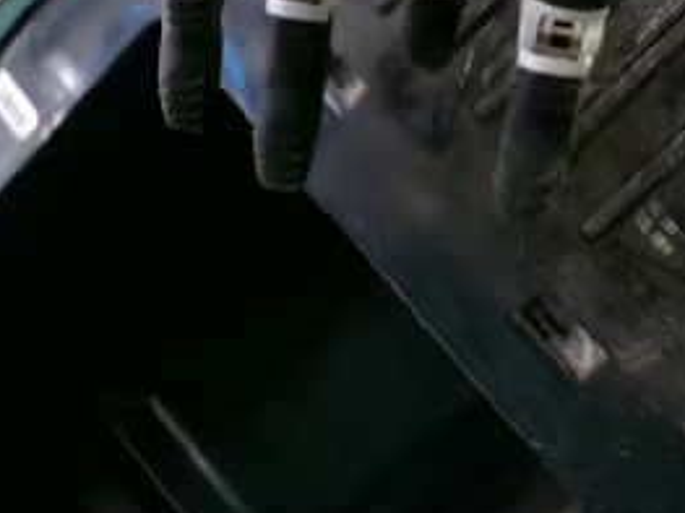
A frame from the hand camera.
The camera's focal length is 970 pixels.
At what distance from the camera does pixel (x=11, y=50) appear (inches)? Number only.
11.0
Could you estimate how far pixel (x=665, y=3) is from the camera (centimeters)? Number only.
19.4
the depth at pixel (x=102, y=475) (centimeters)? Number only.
58.4
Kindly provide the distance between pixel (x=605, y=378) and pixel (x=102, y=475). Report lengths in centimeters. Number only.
41.8
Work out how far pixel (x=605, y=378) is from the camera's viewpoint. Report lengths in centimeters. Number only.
23.9
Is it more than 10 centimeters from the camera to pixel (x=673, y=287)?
Yes
